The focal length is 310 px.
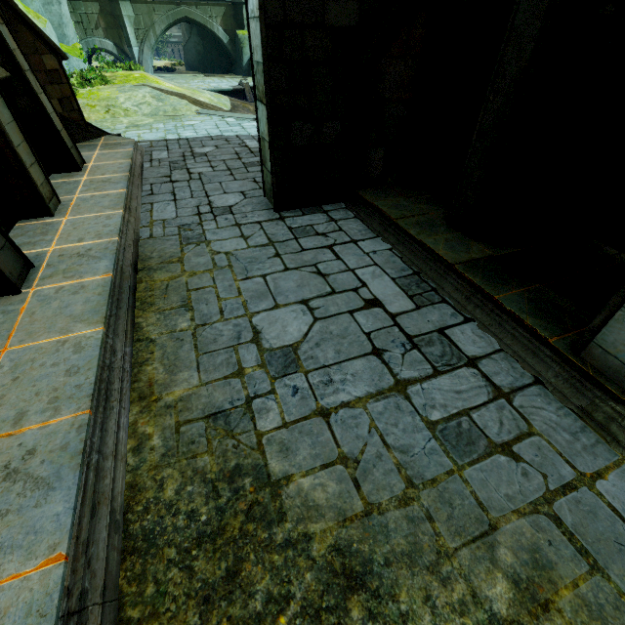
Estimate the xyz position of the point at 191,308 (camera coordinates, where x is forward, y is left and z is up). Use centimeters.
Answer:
(428, 165, 6)

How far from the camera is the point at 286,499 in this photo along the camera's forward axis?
252 centimetres

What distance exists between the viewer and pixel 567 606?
207 centimetres

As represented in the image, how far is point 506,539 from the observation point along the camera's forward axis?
234cm

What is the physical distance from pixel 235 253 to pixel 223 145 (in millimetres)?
7139

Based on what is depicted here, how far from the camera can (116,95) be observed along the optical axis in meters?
14.7

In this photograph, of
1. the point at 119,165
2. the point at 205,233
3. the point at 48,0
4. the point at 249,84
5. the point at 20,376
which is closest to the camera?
the point at 20,376

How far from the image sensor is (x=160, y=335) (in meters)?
3.88

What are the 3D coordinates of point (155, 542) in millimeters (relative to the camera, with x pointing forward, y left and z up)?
(2305, 1156, -1696)

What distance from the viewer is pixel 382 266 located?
509 centimetres

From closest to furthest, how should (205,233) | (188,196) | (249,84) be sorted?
1. (205,233)
2. (188,196)
3. (249,84)

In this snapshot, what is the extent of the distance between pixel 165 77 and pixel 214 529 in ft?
112

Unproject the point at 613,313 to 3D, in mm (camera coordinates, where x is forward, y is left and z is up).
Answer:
(2939, -2834, -14)

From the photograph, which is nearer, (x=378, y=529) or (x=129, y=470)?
(x=378, y=529)

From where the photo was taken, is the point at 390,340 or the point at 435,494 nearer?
the point at 435,494

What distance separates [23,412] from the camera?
2.76m

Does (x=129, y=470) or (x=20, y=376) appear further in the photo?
(x=20, y=376)

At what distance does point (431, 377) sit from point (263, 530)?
2.20 m

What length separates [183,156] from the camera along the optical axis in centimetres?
948

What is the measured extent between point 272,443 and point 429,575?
150 centimetres

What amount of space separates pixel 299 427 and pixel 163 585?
1.45m

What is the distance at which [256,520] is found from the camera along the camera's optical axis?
2422 millimetres

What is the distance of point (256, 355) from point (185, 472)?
4.49 ft
